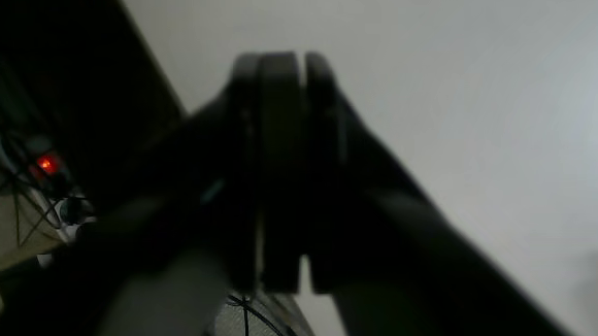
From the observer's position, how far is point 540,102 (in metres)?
0.23

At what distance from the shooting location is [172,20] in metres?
0.19

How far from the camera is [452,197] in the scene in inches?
8.52

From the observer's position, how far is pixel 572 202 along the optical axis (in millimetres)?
232

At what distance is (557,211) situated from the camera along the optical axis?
0.23 meters

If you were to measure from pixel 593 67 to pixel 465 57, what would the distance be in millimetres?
60

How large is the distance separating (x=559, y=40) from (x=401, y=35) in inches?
2.79

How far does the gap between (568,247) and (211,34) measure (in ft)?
0.54

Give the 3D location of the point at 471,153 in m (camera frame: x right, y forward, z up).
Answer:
(0.066, 0.219, 0.006)

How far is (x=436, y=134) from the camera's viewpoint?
0.706 ft

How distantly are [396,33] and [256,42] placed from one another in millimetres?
55

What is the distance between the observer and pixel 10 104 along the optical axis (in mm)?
839

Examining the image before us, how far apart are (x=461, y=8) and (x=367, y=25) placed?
0.134 ft

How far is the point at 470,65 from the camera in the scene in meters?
0.22

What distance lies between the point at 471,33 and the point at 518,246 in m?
0.09

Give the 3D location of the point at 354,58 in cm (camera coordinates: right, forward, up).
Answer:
(2.0, 20.7, 4.1)

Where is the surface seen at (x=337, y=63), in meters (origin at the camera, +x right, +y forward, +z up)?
(0.014, 0.205, 0.039)

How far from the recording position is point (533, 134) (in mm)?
227
